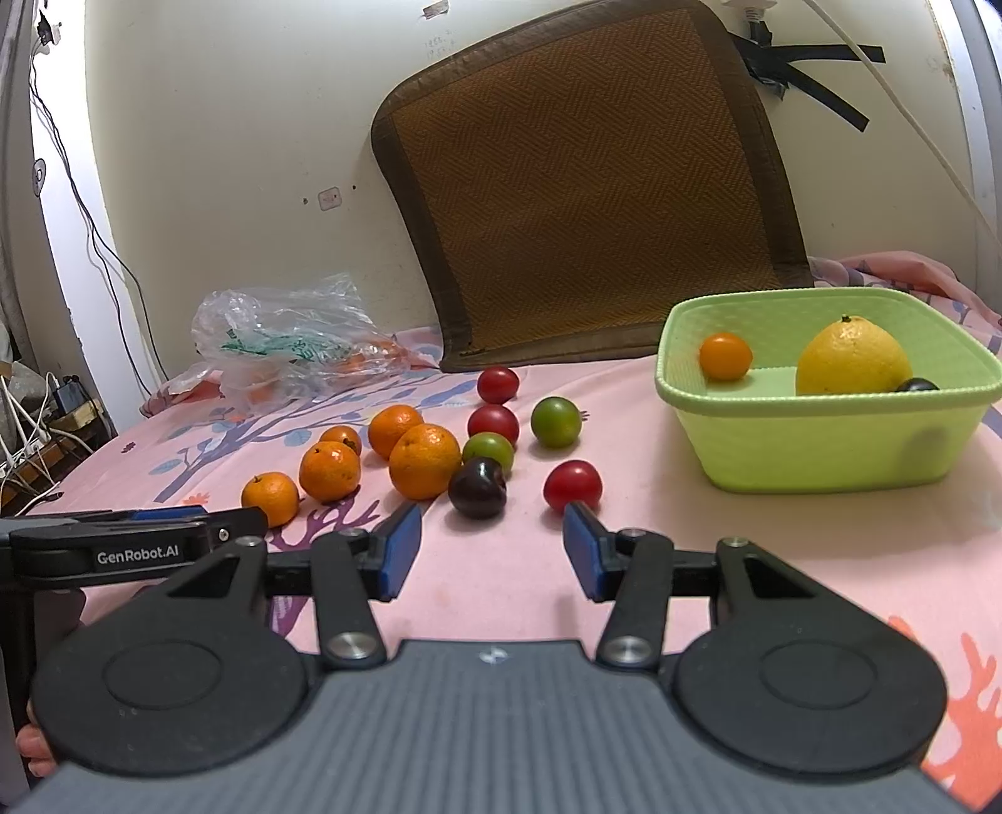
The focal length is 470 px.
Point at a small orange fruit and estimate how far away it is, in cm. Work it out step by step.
Pixel: (426, 456)
Edge pixels: (403, 495), (444, 428)
Span in pixels = sqrt((444 - 403)^2 + (495 - 428)^2) = 79 px
Physical span ≈ 4.2 cm
Depth = focal length * physical span / span in pixels = 470 * 4.2 / 79 = 25.0 cm
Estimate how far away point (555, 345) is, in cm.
42.4
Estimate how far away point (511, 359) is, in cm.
43.0
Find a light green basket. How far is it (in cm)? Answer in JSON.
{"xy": [759, 436], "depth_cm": 15.5}
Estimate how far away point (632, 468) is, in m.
0.227
